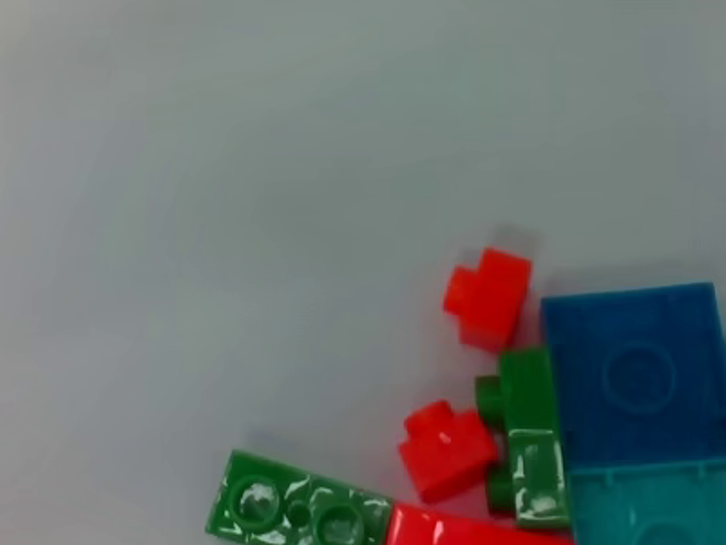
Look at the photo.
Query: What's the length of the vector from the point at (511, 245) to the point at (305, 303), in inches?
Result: 1.7 inches
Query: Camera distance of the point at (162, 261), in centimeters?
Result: 22.3 centimeters
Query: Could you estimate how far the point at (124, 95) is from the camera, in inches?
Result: 9.2 inches
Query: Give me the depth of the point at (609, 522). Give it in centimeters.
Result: 19.4 centimeters
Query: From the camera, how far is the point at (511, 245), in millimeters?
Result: 218 millimeters
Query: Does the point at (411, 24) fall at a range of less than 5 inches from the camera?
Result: nope
